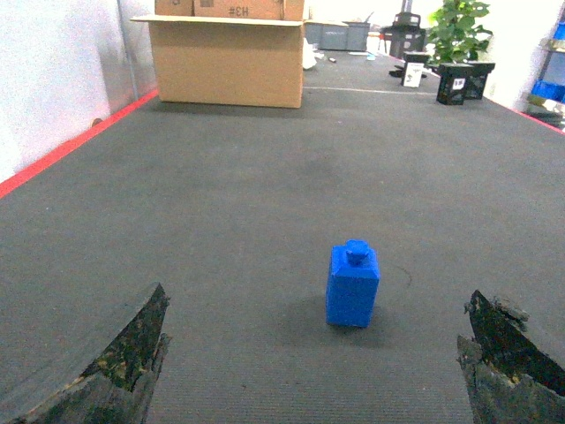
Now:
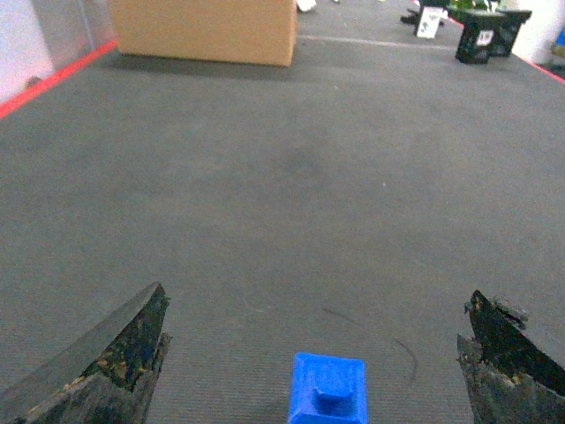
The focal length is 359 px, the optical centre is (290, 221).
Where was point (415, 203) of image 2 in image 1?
[407, 193]
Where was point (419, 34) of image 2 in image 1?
[405, 84]
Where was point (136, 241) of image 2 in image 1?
[203, 215]
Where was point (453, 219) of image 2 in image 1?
[436, 202]
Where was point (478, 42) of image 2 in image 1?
[454, 87]
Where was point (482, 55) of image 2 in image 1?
[458, 97]
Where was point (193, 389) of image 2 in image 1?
[261, 289]
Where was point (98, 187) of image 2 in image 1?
[167, 186]
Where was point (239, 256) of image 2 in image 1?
[280, 223]
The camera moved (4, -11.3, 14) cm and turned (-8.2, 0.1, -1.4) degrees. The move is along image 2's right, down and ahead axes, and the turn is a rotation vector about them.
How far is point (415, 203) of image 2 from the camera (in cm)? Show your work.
In image 1: (407, 193)
Lens distortion: small
Without the rotation = (407, 193) rotated by (8.2, -0.1, 1.4) degrees = (410, 143)
Disparity in y = 143 − 203 = -60 px
Pixels from centre = 143 − 221 = -78 px
Depth = (focal length × move down − pixels from centre × move ahead) / disparity = (359 × (-11.3) − (-78) × 14) / (-60) = (-4056.7 − (-1092)) / (-60) = -2964.7 / (-60) = 49.4 cm
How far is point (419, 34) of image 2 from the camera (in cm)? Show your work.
In image 1: (405, 84)
Lens distortion: small
Without the rotation = (405, 84) rotated by (8.2, -0.1, 1.4) degrees = (416, 25)
Disparity in y = 25 − 34 = -9 px, too small to triangulate
Depth by eye ≈ 132.4 cm
